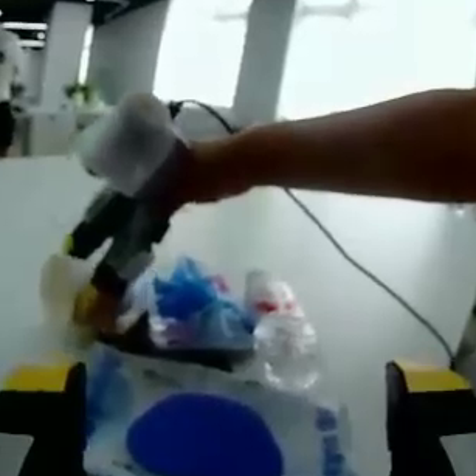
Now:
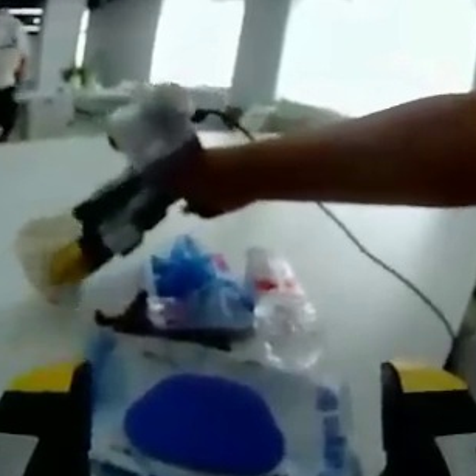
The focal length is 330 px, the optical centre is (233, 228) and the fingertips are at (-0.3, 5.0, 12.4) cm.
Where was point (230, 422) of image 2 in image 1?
[230, 440]
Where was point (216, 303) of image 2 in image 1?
[217, 325]
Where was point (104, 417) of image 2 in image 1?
[106, 433]
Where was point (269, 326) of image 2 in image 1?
[269, 347]
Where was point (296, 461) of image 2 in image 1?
out of view
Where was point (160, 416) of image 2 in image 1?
[162, 433]
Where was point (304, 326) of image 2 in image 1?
[303, 347]
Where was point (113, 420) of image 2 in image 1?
[116, 437]
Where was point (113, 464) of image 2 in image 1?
out of view
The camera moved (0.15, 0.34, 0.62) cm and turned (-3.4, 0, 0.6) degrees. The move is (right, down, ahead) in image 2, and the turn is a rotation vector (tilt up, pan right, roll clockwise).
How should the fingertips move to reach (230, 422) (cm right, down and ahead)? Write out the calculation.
Match in image 1: (230, 440)
Lens distortion: too large to triangulate
Estimated depth ≈ 20.6 cm
Right of the camera ≈ -0.2 cm
Down from the camera ≈ 13.9 cm
Offset = (right, down, depth) - fingertips = (-0.2, 13.9, 20.6) - (-0.3, 5.0, 12.4) = (0.1, 8.9, 8.2) cm
Between the fingers? no
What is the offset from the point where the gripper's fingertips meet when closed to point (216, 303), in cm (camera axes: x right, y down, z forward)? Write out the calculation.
Match in image 1: (217, 325)
Lens distortion: small
Corrected for the turn = (217, 325) rotated by (3.4, 0, -0.6) degrees = (218, 304)
Parallax in x = 218 - 216 = 2 px, too small to triangulate
Estimated depth ≈ 29.8 cm
Right of the camera ≈ -1.5 cm
Down from the camera ≈ 7.0 cm
Offset = (right, down, depth) - fingertips = (-1.5, 7.0, 29.8) - (-0.3, 5.0, 12.4) = (-1.2, 2.0, 17.4) cm
Between the fingers? no
